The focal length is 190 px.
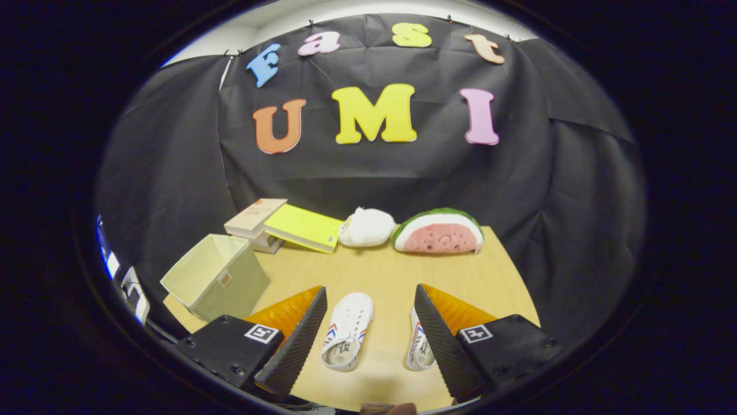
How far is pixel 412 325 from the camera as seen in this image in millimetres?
305

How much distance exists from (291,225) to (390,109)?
0.644 m

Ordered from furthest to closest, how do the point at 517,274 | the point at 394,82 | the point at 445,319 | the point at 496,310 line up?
1. the point at 394,82
2. the point at 517,274
3. the point at 496,310
4. the point at 445,319

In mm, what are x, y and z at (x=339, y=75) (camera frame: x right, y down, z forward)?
(-155, -699, 598)

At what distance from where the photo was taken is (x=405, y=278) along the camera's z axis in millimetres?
465

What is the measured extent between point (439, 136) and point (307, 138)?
1.922 feet

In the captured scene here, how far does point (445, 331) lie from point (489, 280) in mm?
452

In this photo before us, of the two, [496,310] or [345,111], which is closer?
[496,310]

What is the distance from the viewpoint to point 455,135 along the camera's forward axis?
65.8 cm

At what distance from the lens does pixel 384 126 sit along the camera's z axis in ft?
2.275

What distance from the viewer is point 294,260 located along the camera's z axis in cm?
56.5

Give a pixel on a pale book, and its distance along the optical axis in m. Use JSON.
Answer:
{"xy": [266, 244], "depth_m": 0.568}

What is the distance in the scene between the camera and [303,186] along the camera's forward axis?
85.8cm

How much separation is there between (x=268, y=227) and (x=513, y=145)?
1072mm

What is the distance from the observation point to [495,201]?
0.745 meters

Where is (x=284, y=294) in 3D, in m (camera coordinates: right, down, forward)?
(-0.243, 0.256, 0.412)

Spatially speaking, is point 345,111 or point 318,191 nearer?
point 345,111

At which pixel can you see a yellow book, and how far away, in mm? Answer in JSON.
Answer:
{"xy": [304, 227], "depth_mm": 613}

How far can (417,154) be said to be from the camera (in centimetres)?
72.7
